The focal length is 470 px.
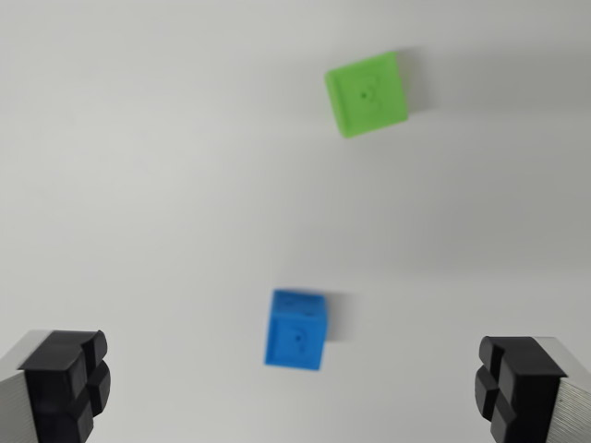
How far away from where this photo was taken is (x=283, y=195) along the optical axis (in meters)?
0.448

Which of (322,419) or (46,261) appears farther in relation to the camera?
(322,419)

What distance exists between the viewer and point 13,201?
1.478 feet

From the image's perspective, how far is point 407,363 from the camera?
49.5cm

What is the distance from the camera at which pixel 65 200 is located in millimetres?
450

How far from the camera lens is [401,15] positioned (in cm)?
40.6

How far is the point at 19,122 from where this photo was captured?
431 mm

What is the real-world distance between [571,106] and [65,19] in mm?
454

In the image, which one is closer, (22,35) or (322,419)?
(22,35)

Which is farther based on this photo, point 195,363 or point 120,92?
point 195,363

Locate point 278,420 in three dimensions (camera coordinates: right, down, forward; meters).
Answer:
(-0.027, 0.216, 0.514)

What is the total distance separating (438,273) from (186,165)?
26.7 cm

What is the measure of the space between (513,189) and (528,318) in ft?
0.453

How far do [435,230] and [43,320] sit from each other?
0.406 meters

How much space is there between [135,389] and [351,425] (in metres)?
0.236

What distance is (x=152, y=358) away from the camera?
49.4 centimetres

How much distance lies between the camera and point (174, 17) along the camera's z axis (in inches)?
16.04

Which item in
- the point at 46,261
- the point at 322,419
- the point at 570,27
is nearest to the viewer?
the point at 570,27

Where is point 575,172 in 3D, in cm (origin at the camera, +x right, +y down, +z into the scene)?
(25.6, -4.8, 44.1)

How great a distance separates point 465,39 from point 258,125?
0.198m

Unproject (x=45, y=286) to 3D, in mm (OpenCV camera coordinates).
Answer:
(-258, 64, 473)

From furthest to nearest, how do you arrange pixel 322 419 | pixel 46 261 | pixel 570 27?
1. pixel 322 419
2. pixel 46 261
3. pixel 570 27

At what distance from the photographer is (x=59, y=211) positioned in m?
0.453
